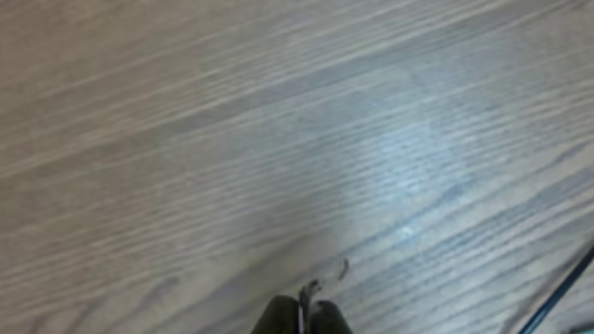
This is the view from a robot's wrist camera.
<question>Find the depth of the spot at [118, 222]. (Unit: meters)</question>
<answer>Roughly 0.374 m</answer>
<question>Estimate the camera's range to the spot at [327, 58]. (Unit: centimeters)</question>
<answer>Roughly 37.4 cm</answer>
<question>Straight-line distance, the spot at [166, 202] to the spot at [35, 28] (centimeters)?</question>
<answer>Roughly 14.8 cm</answer>
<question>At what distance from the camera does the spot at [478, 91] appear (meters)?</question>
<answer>Roughly 0.364 m</answer>
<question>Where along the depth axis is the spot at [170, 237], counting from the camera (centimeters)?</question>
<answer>Roughly 37.0 cm</answer>
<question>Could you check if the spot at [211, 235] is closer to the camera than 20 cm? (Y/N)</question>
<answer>N</answer>
